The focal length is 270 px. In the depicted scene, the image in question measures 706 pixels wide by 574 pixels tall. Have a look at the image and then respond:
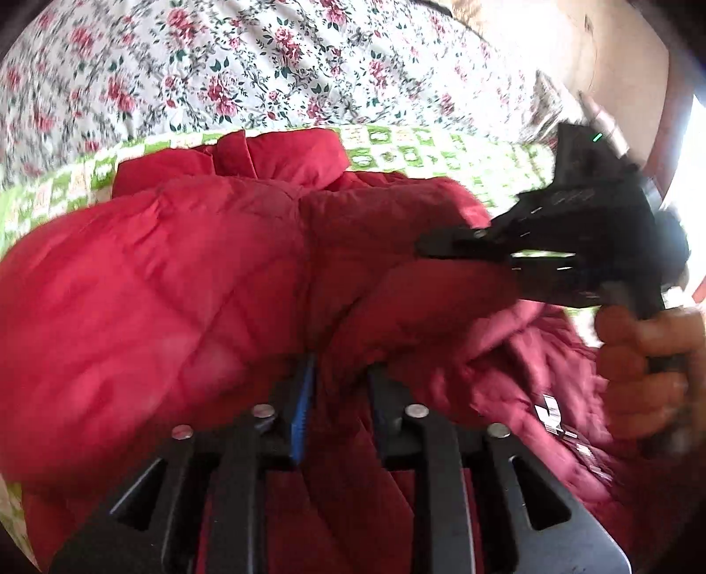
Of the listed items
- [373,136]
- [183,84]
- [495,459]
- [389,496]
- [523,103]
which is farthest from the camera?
[523,103]

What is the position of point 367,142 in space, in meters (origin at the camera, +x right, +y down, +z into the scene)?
(0.038, -0.212, 0.353)

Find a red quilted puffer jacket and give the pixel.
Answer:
(176,273)

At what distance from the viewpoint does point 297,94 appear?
0.310 metres

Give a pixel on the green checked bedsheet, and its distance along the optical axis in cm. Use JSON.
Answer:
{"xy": [397, 145], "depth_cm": 36.2}

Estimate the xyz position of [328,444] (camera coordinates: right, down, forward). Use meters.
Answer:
(-0.006, 0.080, 0.124)

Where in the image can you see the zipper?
(569, 432)

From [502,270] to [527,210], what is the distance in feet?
0.117

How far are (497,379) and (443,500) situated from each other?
0.131m

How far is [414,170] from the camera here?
354 mm

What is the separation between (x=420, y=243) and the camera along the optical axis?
149 mm

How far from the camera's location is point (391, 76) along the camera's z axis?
0.322 meters

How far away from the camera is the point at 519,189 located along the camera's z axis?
425mm

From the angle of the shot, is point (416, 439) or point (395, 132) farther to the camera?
point (395, 132)

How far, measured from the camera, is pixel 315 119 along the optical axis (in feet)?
1.154

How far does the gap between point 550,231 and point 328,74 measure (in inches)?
13.82

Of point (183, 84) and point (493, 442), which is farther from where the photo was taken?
point (183, 84)

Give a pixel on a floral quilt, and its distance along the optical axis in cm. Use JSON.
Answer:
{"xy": [264, 66], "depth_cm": 25.8}

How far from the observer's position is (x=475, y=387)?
14.5 cm

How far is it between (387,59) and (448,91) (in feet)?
0.464

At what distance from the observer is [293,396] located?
0.273 feet
